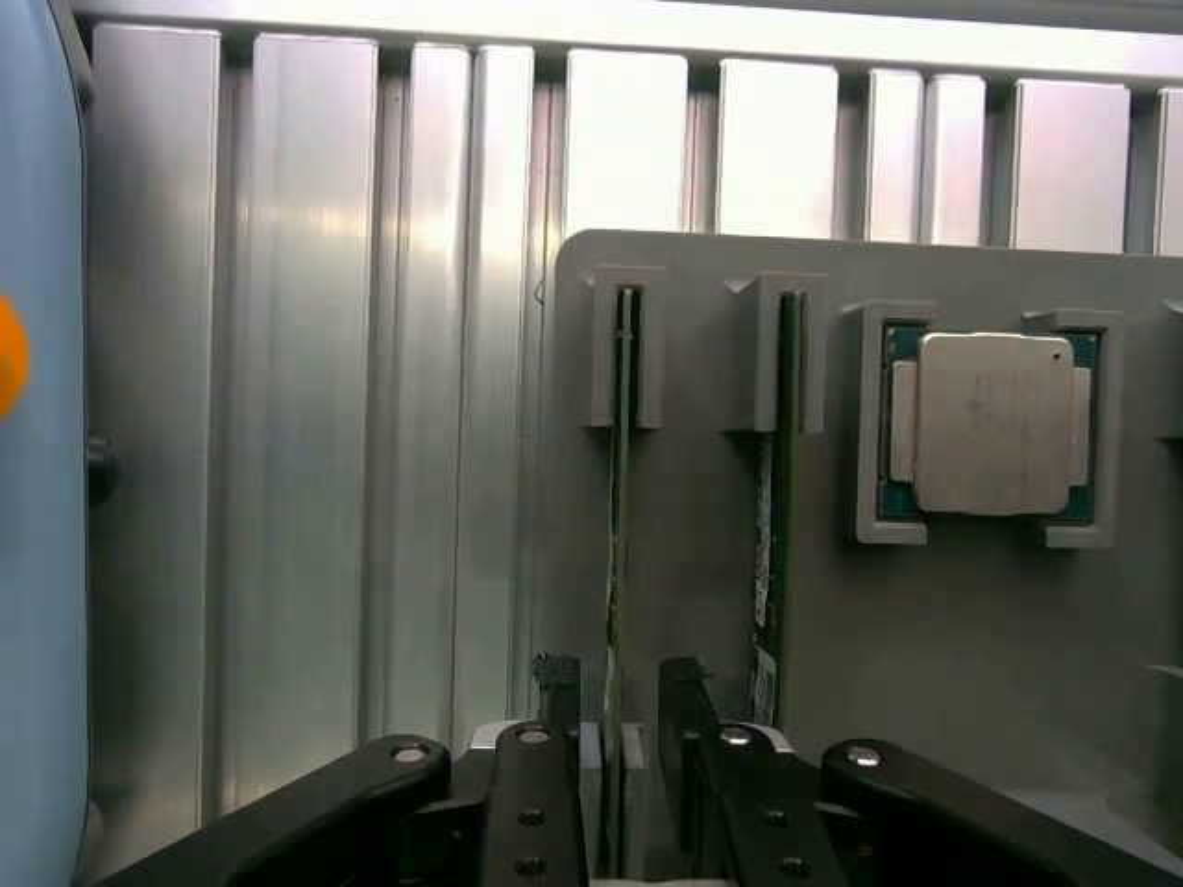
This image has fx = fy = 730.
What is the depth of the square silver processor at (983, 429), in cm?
17.3
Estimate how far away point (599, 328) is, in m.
0.16
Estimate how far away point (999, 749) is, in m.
0.19
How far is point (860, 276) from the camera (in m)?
0.18
